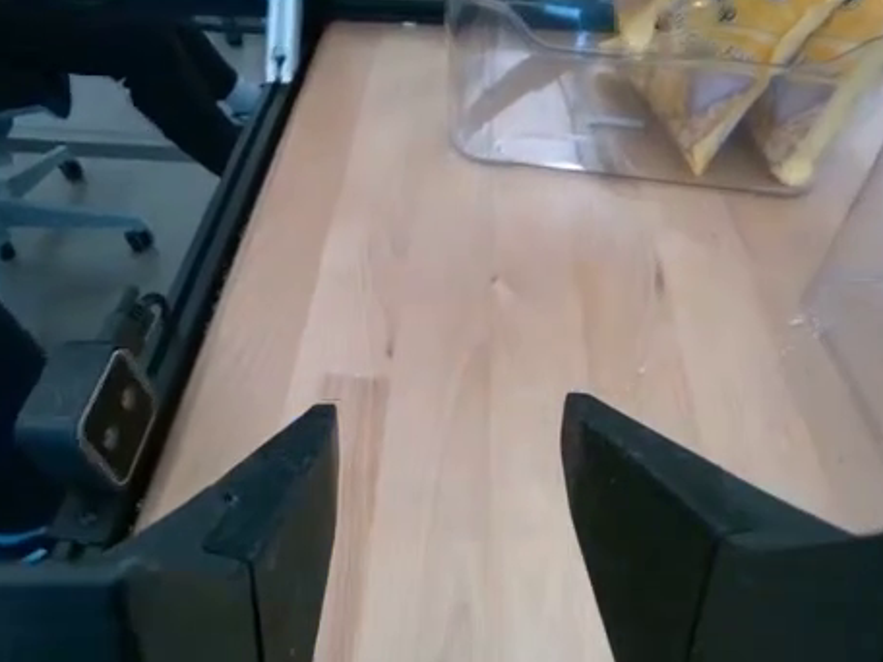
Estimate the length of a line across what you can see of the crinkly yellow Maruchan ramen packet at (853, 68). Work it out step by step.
Physical span ≈ 4.6 cm
Edges: (812, 35), (876, 86)
Apparent span = √((876 − 812)² + (86 − 35)²) = 82 px
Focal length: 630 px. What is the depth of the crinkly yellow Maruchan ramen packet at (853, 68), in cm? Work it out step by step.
Distance = focal length × physical span ÷ apparent span = 630 × 4.6 ÷ 82 = 35.3 cm
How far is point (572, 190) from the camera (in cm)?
38.2
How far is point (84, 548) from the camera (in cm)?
24.2
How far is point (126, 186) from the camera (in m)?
1.62
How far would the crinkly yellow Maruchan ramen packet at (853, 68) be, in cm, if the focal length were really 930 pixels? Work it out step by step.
Distance = focal length × physical span ÷ apparent span = 930 × 4.6 ÷ 82 = 52.2 cm
